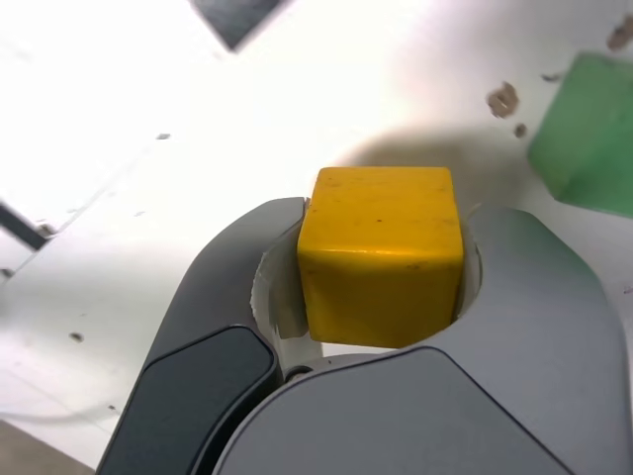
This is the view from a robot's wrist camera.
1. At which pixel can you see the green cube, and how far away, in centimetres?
column 588, row 135, 11.9 cm
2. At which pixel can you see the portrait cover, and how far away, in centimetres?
I can't spot any portrait cover.
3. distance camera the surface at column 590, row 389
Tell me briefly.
The distance between the lens and the surface at column 590, row 389 is 5.4 cm.
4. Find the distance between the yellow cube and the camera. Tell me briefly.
The camera sees the yellow cube at a depth of 9.2 cm.
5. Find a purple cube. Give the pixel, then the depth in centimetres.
I can't answer that: there isn't a purple cube in the photo.
